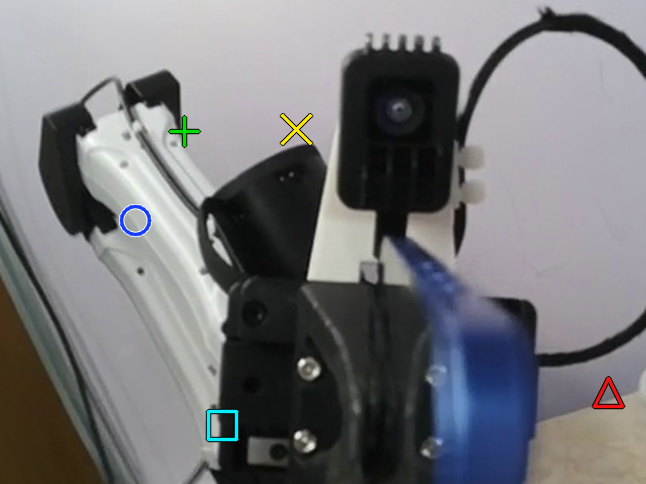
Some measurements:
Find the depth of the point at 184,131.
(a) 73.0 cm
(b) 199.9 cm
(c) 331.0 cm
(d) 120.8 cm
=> (a) 73.0 cm
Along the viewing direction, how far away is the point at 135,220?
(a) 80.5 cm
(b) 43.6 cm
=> (b) 43.6 cm
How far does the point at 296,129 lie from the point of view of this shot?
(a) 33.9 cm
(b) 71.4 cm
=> (b) 71.4 cm
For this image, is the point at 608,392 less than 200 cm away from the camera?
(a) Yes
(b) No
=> (a) Yes
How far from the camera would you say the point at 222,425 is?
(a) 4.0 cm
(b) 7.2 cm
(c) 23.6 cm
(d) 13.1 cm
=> (c) 23.6 cm
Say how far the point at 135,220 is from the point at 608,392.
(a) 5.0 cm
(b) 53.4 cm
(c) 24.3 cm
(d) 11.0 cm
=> (b) 53.4 cm
